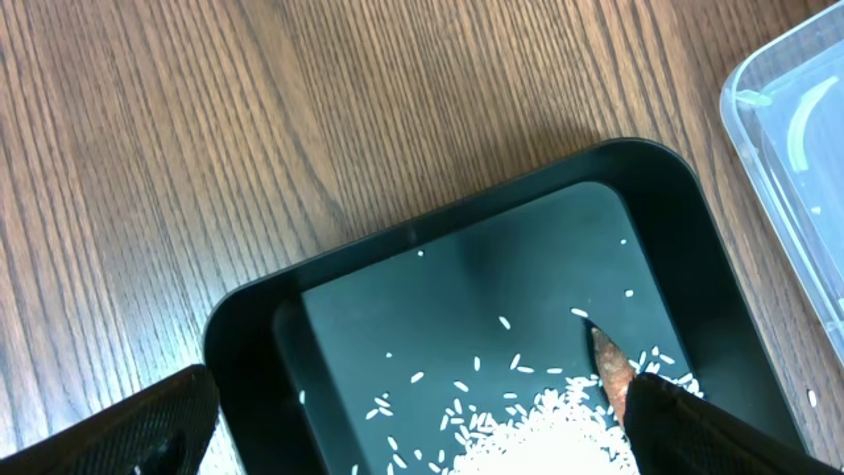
**Question:** Quick one: fingertip distance to the black tray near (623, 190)? Answer in a sentence.
**Answer:** Measured at the fingertips, my distance to the black tray is 0.13 m.

